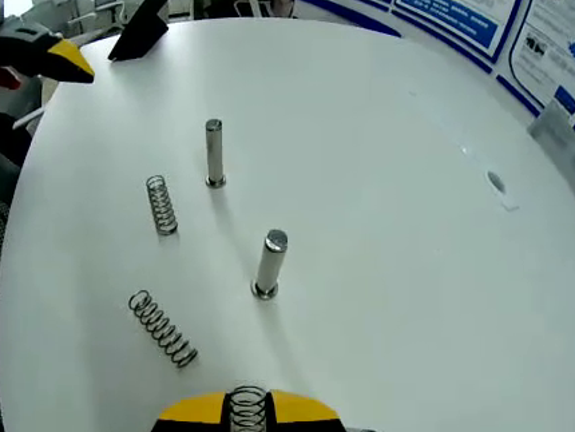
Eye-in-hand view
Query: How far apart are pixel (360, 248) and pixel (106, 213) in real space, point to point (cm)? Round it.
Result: around 20 centimetres
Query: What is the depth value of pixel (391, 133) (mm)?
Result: around 332 millimetres
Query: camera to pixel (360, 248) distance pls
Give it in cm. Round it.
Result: around 21 centimetres
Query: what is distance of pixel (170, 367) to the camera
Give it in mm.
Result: around 135 millimetres
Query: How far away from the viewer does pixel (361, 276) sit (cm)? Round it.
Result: around 20 centimetres
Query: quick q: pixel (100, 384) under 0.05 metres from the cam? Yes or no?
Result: no
